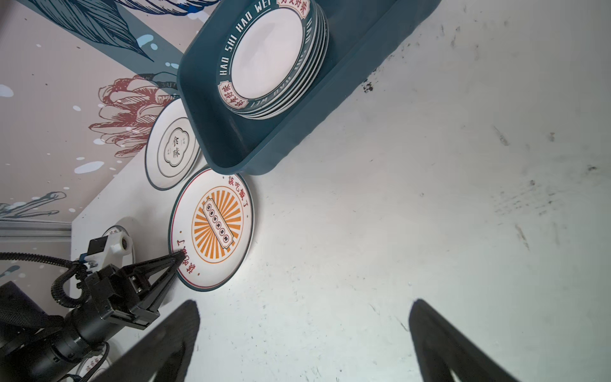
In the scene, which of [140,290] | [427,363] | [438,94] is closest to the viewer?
[427,363]

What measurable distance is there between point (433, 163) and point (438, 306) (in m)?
0.130

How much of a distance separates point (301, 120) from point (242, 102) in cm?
12.1

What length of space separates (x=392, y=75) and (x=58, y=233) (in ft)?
3.015

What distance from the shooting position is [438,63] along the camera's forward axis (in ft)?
0.780

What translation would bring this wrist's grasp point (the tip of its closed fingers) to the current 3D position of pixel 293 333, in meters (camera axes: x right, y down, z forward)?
(-0.012, 0.113, 0.165)

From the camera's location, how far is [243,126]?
34.4 cm

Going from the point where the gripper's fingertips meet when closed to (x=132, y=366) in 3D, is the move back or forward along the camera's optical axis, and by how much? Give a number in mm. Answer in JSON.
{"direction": "back", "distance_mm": 33}

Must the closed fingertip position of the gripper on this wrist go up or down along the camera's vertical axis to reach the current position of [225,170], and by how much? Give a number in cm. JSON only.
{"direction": "up", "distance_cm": 7.0}

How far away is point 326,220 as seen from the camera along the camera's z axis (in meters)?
0.265

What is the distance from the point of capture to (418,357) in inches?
3.44

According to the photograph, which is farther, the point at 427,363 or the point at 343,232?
the point at 343,232

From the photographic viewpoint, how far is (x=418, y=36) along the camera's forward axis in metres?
0.253

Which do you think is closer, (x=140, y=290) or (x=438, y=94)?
(x=438, y=94)

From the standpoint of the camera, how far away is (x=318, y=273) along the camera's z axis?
0.257m

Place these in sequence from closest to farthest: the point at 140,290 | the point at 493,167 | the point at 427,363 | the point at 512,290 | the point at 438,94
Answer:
the point at 427,363 < the point at 512,290 < the point at 493,167 < the point at 438,94 < the point at 140,290

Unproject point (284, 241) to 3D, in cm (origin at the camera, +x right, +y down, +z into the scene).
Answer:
(-2.6, 6.7, 28.6)

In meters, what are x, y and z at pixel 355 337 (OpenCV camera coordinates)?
(0.055, 0.148, 0.227)

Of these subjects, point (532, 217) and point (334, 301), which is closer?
point (532, 217)

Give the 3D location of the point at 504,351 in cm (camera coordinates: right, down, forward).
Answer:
(16.3, 12.5, 17.5)

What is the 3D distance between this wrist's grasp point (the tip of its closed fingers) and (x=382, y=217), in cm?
16.7

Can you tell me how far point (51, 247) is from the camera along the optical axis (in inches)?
23.66

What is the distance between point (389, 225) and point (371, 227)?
1.9 centimetres

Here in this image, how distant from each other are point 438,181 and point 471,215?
0.132 feet

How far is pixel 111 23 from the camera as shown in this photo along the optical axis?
0.331m

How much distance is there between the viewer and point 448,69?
0.232 meters

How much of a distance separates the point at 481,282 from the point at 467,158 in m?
0.107
